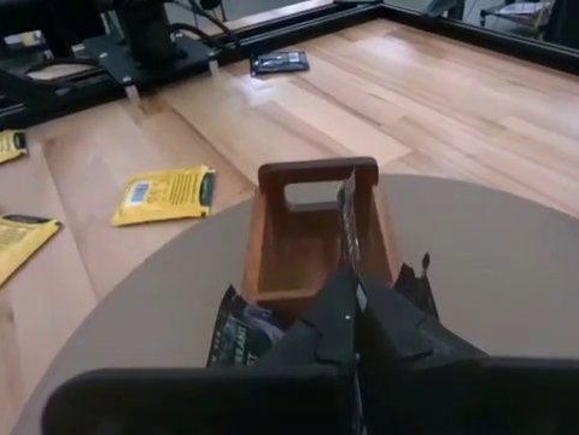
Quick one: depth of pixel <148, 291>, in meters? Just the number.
0.253

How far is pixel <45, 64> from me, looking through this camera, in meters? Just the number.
0.584

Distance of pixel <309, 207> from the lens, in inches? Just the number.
9.7

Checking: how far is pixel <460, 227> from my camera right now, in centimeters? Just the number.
26.6

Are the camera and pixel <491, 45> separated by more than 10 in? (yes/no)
Yes.

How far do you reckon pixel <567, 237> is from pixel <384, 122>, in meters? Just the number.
0.195

